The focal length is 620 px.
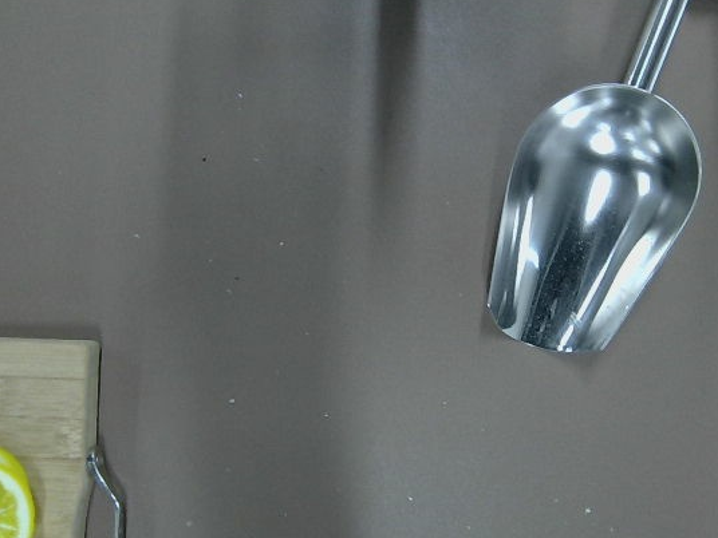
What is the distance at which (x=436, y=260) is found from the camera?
0.363 metres

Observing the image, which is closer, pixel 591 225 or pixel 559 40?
pixel 591 225

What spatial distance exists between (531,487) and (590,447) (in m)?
0.042

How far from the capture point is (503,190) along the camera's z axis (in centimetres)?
36.2

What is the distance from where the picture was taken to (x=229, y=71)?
372mm

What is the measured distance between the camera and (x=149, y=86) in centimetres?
37.4

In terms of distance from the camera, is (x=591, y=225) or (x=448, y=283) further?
(x=448, y=283)

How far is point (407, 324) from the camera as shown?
1.190ft

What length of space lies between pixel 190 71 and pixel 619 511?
0.361 m

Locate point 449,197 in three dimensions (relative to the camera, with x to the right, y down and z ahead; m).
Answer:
(0.053, -0.042, 0.364)

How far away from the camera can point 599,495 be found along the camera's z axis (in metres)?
0.354

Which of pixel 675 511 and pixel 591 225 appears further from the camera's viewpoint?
pixel 675 511

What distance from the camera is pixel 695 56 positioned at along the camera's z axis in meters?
0.359

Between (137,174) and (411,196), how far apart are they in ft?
0.535

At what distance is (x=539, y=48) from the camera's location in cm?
36.4

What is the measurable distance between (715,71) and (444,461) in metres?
0.281

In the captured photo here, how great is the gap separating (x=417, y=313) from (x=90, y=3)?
0.884 ft

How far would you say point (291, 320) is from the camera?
36.6cm

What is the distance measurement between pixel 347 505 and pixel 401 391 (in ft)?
0.239

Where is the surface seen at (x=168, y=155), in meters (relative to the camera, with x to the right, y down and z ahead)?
(-0.113, -0.067, 0.372)

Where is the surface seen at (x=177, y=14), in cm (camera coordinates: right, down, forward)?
(-10.8, -15.2, 37.5)
